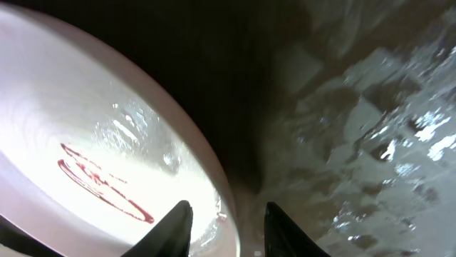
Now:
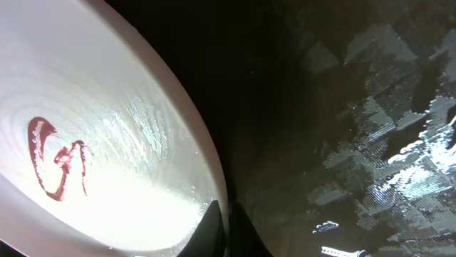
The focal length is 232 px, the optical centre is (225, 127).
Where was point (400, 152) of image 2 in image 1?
moved
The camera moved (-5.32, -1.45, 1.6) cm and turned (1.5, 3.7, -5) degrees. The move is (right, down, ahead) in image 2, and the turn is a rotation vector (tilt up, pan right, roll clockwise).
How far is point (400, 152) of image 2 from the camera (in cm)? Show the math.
Match in image 1: it moved, so can't triangulate
Estimated depth ≈ 6.7 cm
